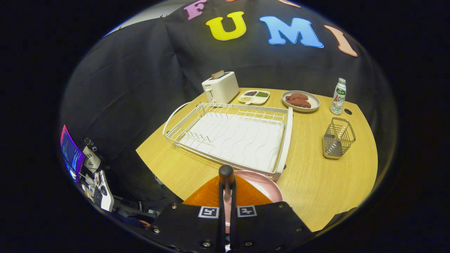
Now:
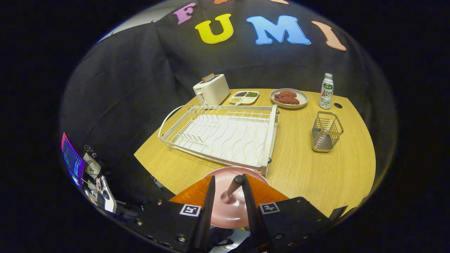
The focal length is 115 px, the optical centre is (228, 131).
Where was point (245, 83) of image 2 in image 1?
[256, 82]
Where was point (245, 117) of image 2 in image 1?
[256, 117]
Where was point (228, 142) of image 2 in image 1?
[237, 143]
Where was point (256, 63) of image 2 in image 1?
[268, 62]
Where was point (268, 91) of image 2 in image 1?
[279, 92]
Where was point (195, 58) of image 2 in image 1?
[205, 54]
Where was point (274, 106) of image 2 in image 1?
[289, 108]
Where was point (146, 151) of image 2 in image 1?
[149, 148]
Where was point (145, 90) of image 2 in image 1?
[151, 85]
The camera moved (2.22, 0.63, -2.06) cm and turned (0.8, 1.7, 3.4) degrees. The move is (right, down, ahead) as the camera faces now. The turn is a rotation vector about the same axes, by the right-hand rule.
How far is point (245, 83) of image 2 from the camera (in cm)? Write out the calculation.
In image 1: (256, 82)
Lens distortion: too large to triangulate
Depth by eye ≈ 72.7 cm
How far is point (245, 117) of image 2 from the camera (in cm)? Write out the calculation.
In image 1: (256, 117)
Lens distortion: small
Corrected for the turn = (256, 117) rotated by (-0.8, -1.7, -3.4) degrees = (252, 117)
Disparity in x = 252 - 245 = 7 px, too small to triangulate
Depth by eye ≈ 47.0 cm
